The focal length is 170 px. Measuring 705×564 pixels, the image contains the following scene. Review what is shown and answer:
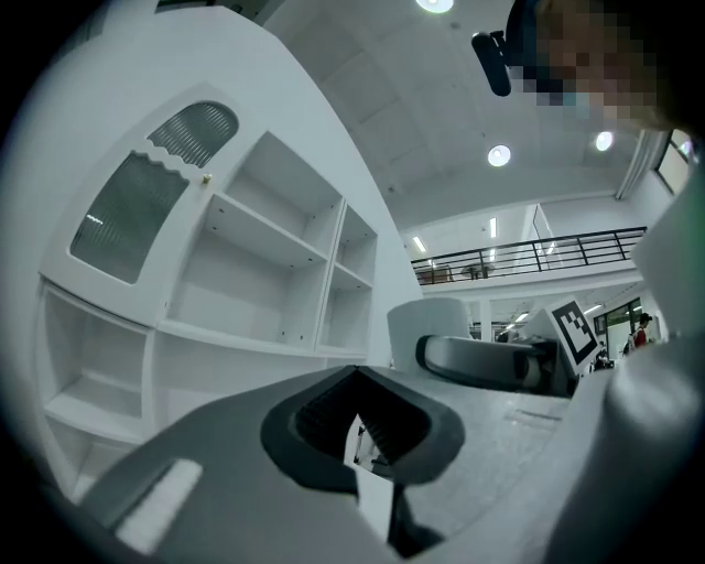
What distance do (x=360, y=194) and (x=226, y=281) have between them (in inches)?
44.92

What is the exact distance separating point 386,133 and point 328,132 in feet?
9.385

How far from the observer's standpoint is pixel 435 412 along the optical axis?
0.051 metres

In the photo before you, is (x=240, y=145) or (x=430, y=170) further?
(x=430, y=170)

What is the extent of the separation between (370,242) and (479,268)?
3.944 meters

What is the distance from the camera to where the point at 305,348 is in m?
0.481

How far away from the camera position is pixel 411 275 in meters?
1.933

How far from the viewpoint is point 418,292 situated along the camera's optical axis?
81.76 inches

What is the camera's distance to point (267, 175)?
0.567 m

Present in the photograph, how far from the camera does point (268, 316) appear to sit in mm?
595

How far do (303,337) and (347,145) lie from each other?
151.1cm

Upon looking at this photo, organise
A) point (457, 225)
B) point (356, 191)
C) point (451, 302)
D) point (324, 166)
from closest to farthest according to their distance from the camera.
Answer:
point (451, 302) → point (324, 166) → point (356, 191) → point (457, 225)

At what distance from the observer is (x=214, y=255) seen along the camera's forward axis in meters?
0.462

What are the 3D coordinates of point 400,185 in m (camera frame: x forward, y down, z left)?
(3.976, -2.565, -1.238)

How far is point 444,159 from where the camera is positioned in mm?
3067

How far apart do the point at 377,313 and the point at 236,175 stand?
1.157 meters

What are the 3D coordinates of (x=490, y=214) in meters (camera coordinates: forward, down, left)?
(3.616, -1.859, -3.751)

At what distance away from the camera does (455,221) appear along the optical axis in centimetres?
408.3

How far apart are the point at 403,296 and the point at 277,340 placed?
134.5cm

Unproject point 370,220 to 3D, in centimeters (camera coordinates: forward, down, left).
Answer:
(130.6, -49.9, -13.8)

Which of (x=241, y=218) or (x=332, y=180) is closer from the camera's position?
(x=241, y=218)

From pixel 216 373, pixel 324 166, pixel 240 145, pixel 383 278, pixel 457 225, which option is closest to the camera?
pixel 240 145

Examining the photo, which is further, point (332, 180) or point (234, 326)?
point (332, 180)
